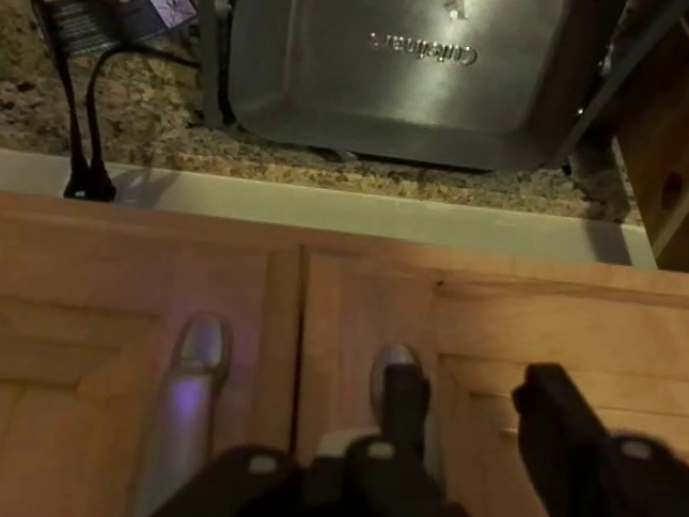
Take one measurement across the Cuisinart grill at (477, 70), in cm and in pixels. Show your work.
Actual span ≈ 33.0 cm
Opposite edges: (202, 70), (630, 70)
Apparent span = 630 − 202 = 428 px
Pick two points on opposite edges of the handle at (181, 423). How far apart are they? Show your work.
Actual span ≈ 1.4 cm
Opposite edges: (153, 416), (212, 431)
Apparent span = √((212 − 153)² + (431 − 416)²) = 61 px
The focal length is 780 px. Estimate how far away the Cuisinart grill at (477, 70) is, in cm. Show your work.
Distance = focal length × actual span / apparent span = 780 × 33.0 / 428 = 60.1 cm
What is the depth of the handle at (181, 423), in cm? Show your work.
Distance = focal length × actual span / apparent span = 780 × 1.4 / 61 = 17.9 cm
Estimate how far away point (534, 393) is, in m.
0.167
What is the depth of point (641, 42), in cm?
56.2
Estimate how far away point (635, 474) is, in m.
0.121
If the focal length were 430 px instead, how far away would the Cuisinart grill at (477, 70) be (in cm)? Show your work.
Distance = focal length × actual span / apparent span = 430 × 33.0 / 428 = 33.2 cm
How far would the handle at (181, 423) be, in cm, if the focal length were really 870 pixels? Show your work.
Distance = focal length × actual span / apparent span = 870 × 1.4 / 61 = 20.0 cm
